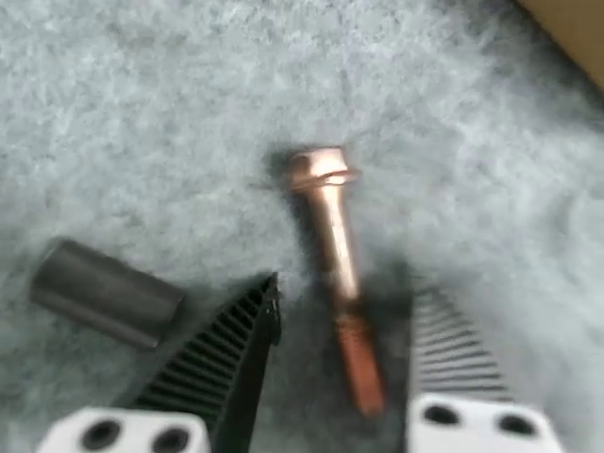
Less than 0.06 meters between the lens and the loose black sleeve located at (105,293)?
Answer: nope
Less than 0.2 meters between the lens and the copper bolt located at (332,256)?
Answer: yep
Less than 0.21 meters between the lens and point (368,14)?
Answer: yep
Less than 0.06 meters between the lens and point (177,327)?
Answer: nope
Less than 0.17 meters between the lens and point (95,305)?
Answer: yep
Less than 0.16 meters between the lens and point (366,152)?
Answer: yep
